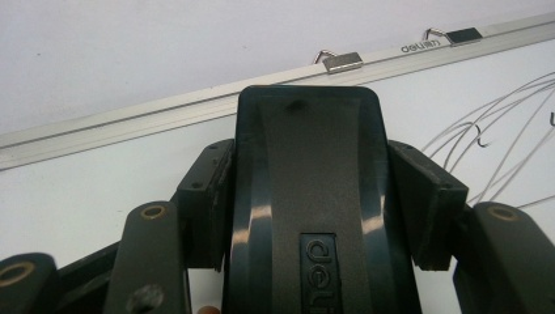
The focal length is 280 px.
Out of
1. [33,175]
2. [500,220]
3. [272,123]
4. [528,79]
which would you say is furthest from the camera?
[528,79]

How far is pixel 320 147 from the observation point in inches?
3.34

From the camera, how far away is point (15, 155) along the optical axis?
0.383 feet

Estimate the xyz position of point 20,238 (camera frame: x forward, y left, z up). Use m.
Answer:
(0.101, 0.092, -0.030)

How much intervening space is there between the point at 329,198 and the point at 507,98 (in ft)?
0.39

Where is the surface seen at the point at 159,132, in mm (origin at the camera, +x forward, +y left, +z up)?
(123, 51, 10)

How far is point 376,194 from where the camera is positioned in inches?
3.09

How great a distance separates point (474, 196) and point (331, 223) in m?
0.07

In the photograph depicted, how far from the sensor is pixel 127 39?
16.3cm

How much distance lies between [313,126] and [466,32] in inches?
4.71

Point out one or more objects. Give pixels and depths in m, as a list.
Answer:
- eraser (308,196): 0.077 m

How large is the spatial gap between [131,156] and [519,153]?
0.539 ft

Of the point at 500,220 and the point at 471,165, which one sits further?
the point at 471,165

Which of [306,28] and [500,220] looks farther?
[306,28]

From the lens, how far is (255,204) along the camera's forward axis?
7.6cm

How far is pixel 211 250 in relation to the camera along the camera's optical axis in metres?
0.07

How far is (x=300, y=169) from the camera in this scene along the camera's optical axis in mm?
81

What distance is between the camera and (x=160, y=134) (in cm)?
12.3
